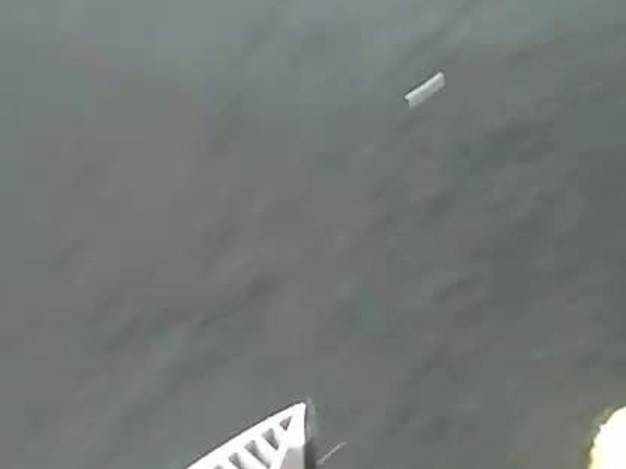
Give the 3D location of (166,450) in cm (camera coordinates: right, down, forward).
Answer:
(-4.1, 6.1, 19.2)

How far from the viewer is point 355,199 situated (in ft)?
0.742

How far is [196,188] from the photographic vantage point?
0.239 meters

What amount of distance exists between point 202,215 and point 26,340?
0.068 m

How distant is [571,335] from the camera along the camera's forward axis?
188 mm

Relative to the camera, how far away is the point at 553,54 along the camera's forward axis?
24.0cm

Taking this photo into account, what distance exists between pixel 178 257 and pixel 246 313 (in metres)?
0.032

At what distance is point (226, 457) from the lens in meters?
0.106

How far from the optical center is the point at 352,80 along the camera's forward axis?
252 mm

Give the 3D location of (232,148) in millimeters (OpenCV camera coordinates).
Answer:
(-29, -31, 246)

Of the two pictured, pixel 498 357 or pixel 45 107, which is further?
pixel 45 107

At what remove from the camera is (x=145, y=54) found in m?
0.279

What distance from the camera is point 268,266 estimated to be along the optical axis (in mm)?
218

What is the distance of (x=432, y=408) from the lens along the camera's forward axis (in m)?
0.186

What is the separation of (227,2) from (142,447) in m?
0.180

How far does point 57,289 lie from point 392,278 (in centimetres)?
11.0

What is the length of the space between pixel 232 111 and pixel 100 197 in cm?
5.6

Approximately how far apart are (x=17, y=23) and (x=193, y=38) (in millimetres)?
86

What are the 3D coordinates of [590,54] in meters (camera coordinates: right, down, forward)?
(0.097, -0.063, 0.237)

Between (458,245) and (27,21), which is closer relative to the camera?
(458,245)
